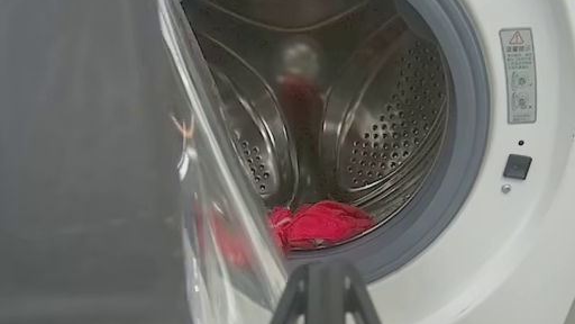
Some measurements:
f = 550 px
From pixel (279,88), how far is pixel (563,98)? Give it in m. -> 0.460 metres
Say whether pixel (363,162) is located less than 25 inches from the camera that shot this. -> no
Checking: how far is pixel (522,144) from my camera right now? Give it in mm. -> 481 millimetres
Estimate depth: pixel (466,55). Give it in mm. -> 457 millimetres
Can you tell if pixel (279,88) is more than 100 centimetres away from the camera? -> no
